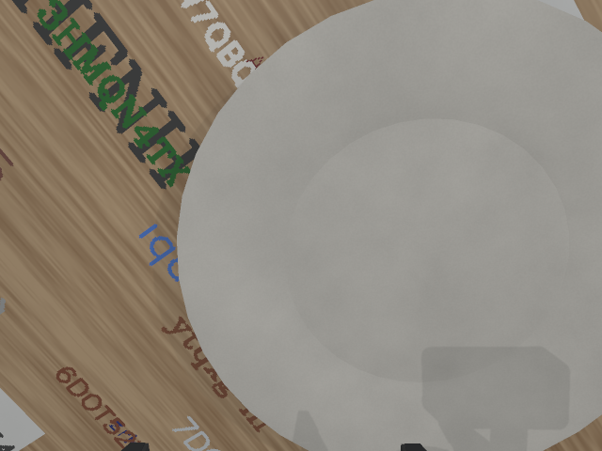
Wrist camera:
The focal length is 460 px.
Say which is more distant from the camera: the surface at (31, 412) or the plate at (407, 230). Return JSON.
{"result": "surface at (31, 412)"}
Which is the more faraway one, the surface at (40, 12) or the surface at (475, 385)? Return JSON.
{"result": "surface at (475, 385)"}
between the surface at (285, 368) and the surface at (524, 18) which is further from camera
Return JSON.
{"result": "surface at (285, 368)"}
